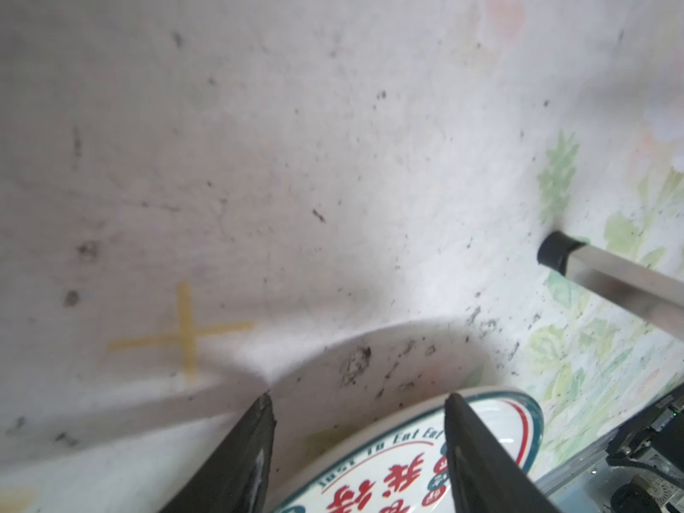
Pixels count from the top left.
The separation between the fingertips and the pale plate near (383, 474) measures 2.1 inches.
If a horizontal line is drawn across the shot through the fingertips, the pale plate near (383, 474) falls below it.
